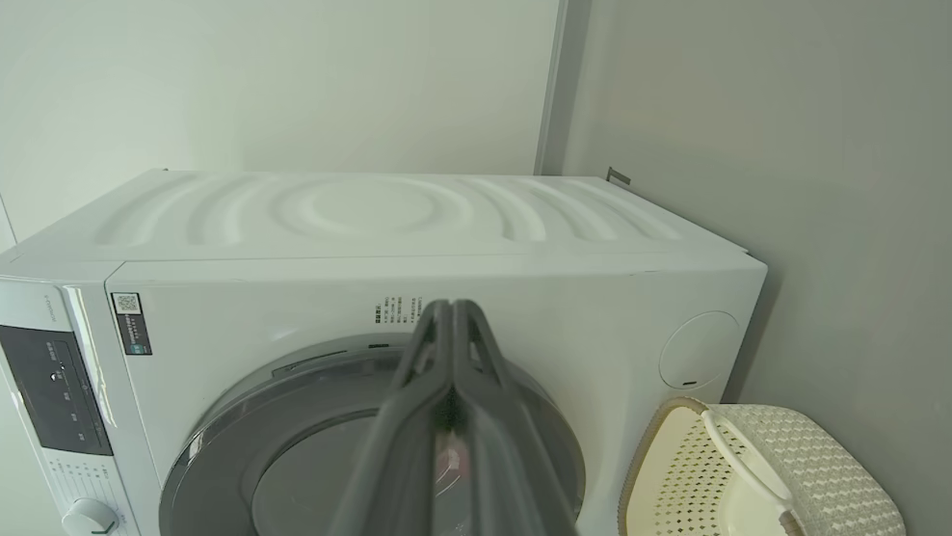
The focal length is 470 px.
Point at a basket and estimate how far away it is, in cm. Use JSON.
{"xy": [763, 530], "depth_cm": 53.1}
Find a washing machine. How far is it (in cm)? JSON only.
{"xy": [201, 311], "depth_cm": 43.5}
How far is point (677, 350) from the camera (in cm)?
53.3
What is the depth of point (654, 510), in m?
0.606
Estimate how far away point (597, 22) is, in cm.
94.7
